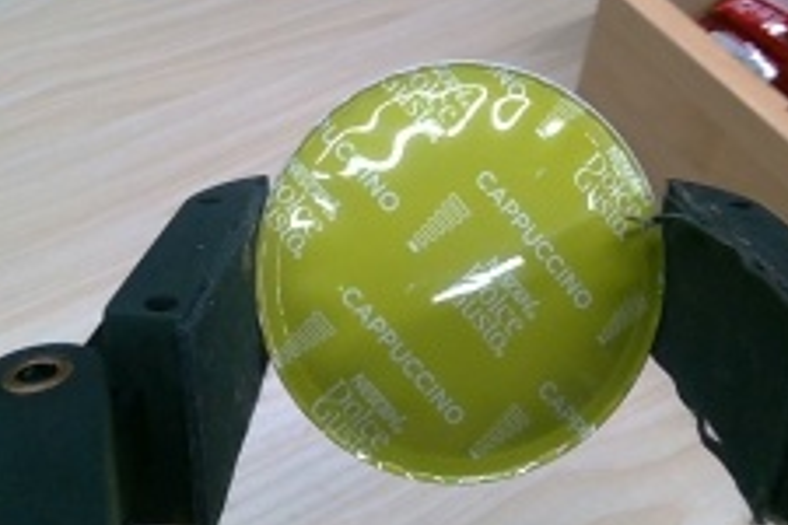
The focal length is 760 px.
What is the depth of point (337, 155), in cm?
8.5
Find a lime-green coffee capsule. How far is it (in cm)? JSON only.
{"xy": [460, 260], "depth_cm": 8.4}
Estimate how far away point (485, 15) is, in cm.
37.7
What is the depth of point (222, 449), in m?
0.076
